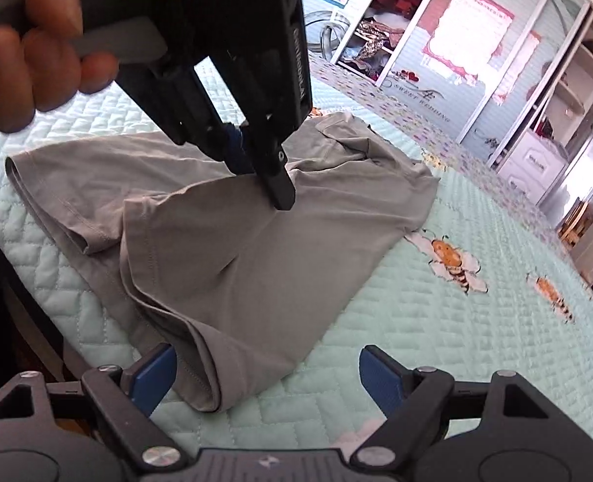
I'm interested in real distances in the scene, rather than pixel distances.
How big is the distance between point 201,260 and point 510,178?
2.63 metres

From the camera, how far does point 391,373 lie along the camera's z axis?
0.10 metres

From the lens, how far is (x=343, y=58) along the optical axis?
2.49 m

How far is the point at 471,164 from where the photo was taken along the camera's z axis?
131.0cm

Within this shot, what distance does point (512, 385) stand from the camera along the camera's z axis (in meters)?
0.08

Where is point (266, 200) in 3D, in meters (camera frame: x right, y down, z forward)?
(-0.018, -0.025, 0.224)

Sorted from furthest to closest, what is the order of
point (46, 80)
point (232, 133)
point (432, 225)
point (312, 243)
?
1. point (432, 225)
2. point (312, 243)
3. point (232, 133)
4. point (46, 80)

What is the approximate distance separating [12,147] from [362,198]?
354 millimetres

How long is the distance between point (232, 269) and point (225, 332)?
0.05 m

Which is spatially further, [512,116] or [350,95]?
[512,116]

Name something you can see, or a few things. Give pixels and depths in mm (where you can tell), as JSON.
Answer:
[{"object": "trousers", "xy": [245, 248]}, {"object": "quilt", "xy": [466, 336], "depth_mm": 309}]

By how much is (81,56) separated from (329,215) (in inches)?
10.43

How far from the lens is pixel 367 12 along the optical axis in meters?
2.27

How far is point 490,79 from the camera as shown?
2.08m

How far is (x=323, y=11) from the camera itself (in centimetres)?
239.1

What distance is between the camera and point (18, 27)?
0.240ft

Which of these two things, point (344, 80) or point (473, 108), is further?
point (473, 108)

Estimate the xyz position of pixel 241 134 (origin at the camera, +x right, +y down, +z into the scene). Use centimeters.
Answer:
(-3.0, -6.1, 20.1)
